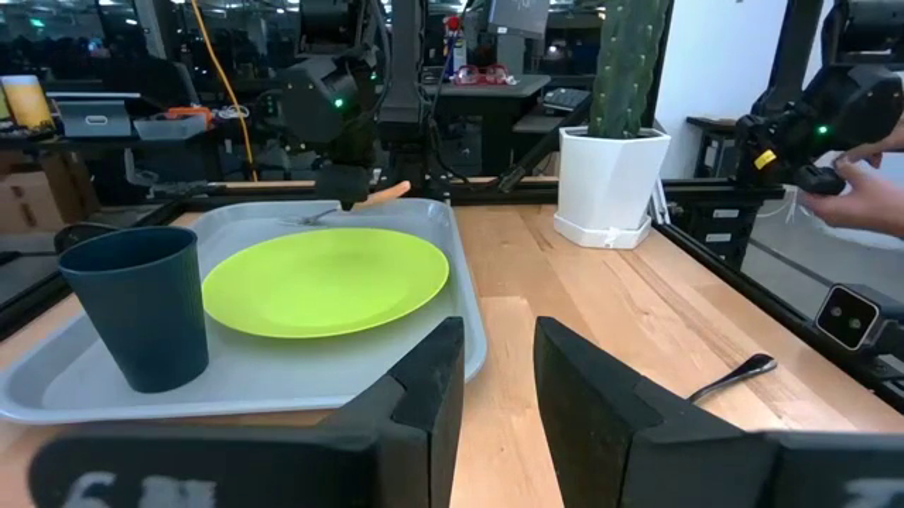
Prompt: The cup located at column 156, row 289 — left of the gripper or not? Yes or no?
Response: yes

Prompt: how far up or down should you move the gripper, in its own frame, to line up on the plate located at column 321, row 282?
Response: down by 13.6 cm

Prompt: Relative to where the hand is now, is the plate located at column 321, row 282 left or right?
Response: left

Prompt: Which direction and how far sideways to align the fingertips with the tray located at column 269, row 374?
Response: left by 15.6 cm

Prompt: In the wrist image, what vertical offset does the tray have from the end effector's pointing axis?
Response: down by 15.0 cm

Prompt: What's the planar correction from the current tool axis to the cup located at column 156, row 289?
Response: left by 21.0 cm, then down by 6.7 cm

